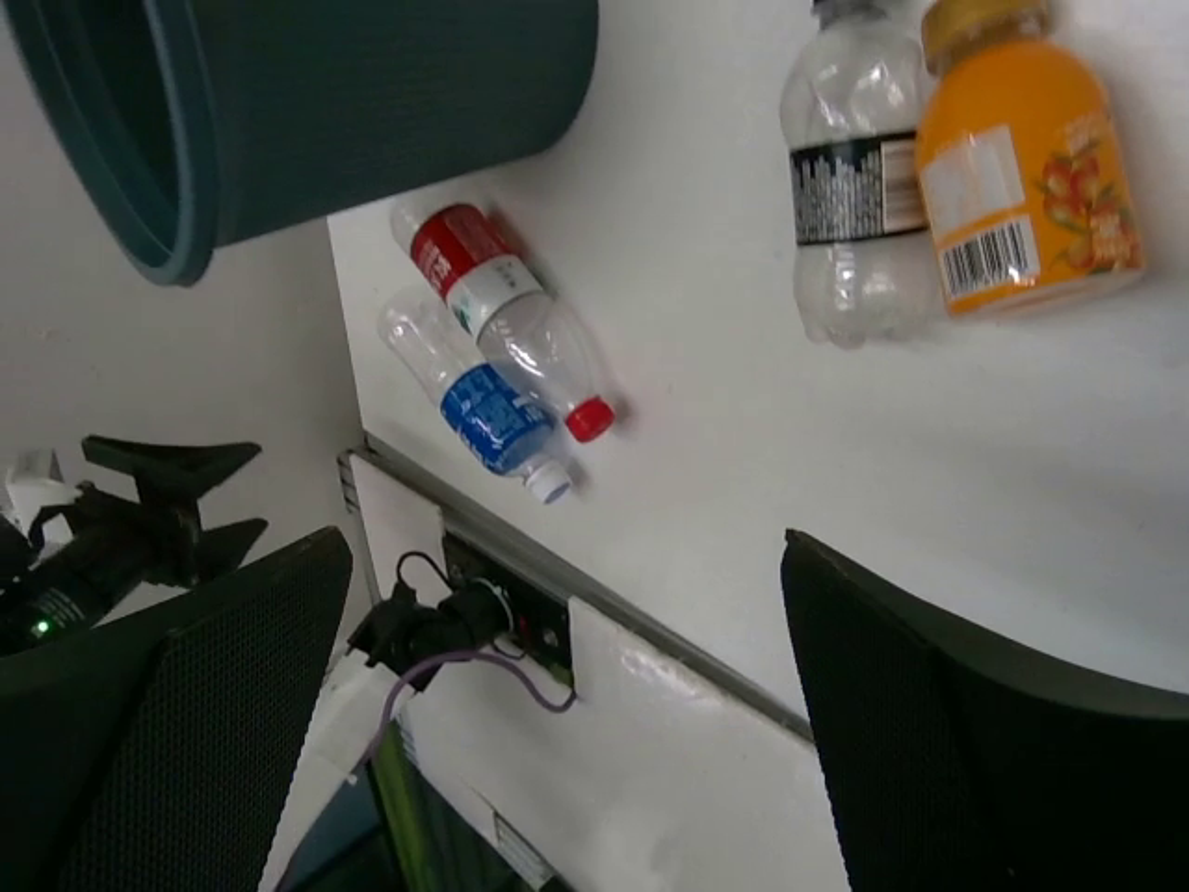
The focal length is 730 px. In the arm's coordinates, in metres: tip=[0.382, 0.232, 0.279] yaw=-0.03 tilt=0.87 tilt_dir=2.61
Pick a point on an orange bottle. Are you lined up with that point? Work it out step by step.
Orange bottle: at (1022, 168)
Going straight down, the gripper lands at: (957, 325)
Offset right in the picture ≈ 0.006 m
Offset up in the picture ≈ 0.055 m
Picture right, in the arm's axes = (cos(yaw), sin(yaw)) = (cos(-0.03), sin(-0.03)) = (1.000, -0.030)
Picture up, in the arm's axes = (-sin(yaw), cos(yaw)) = (0.030, 1.000)
Move = offset right × picture right + offset up × picture up = 0.006 × (1.000, -0.030) + 0.055 × (0.030, 1.000) = (0.008, 0.055) m
Target = tip + move = (0.382, 0.232) + (0.008, 0.055) = (0.390, 0.287) m
Length of the move = √(0.008² + 0.055²) = 0.056 m
Lined up (within 0.02 m)? 0.056 ≥ 0.02, so no
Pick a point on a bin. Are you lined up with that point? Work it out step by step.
Bin: at (372, 93)
Going straight down, the gripper lands at: (957, 325)
Offset right in the picture ≈ -0.241 m
Offset up in the picture ≈ 0.070 m
Picture right, in the arm's axes = (cos(yaw), sin(yaw)) = (cos(-0.03), sin(-0.03)) = (1.000, -0.030)
Picture up, in the arm's axes = (-sin(yaw), cos(yaw)) = (0.030, 1.000)
Move = offset right × picture right + offset up × picture up = -0.241 × (1.000, -0.030) + 0.070 × (0.030, 1.000) = (-0.239, 0.077) m
Target = tip + move = (0.382, 0.232) + (-0.239, 0.077) = (0.143, 0.309) m
Length of the move = √((-0.239)² + 0.077²) = 0.251 m
Lined up (within 0.02 m)? 0.251 ≥ 0.02, so no
